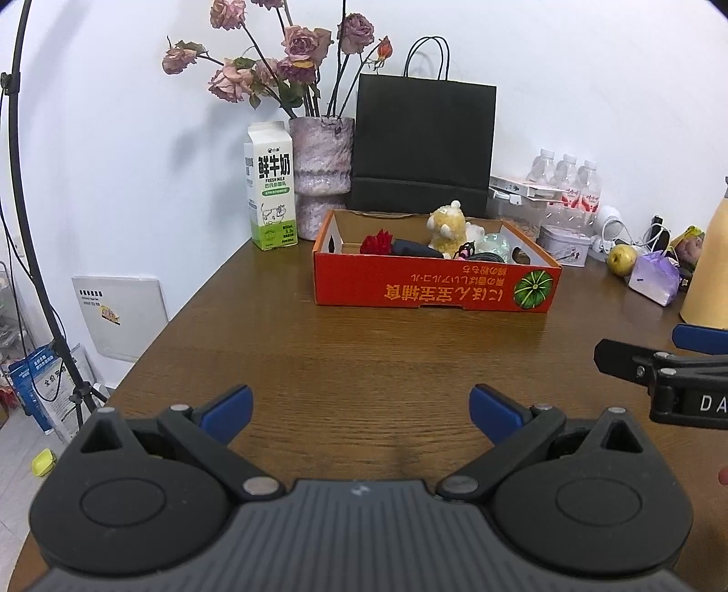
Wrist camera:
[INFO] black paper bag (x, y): (x=423, y=150)
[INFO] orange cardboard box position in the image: (x=432, y=286)
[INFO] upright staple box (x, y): not in frame
